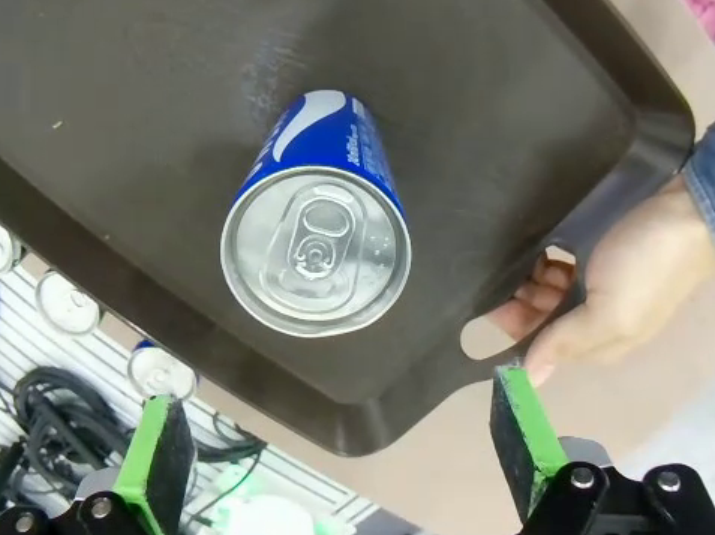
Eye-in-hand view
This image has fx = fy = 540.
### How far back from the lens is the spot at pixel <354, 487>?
The camera is 594 mm from the spot at pixel <354, 487>.

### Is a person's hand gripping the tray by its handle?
Yes, a hand is holding the tray by the handle on the right.

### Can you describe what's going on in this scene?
A person holds a dark tray with a blue and silver drink can standing on it, seen from above. Two green-and-black gripper fingers reach in from the bottom of the view. Below the tray, more can tops and a bundle of black cables are visible near a ridged, light-colored surface.

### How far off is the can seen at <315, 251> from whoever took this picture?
About 204 mm from the camera.

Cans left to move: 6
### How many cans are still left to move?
6 cans

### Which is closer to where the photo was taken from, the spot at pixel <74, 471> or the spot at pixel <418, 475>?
The spot at pixel <418, 475> is the nearer one.

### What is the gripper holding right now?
The gripper doesn't appear to be holding anything; its fingers are open and apart.

